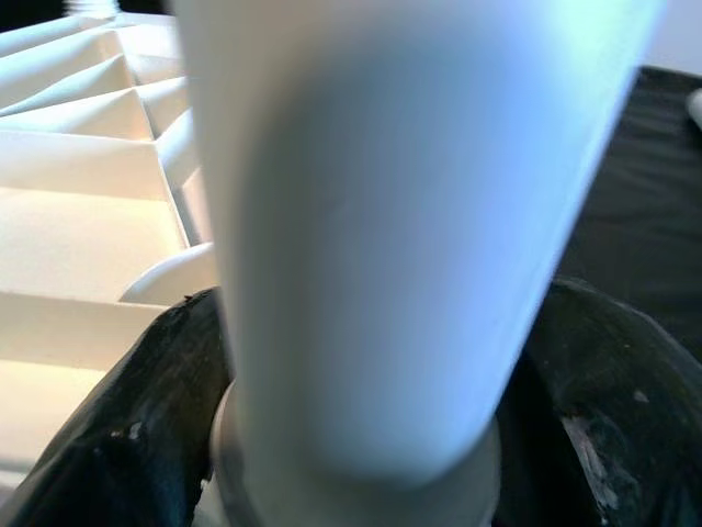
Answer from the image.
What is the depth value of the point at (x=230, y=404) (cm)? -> 7.2
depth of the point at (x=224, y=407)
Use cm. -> 7.2
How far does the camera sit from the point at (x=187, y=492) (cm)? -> 6.4
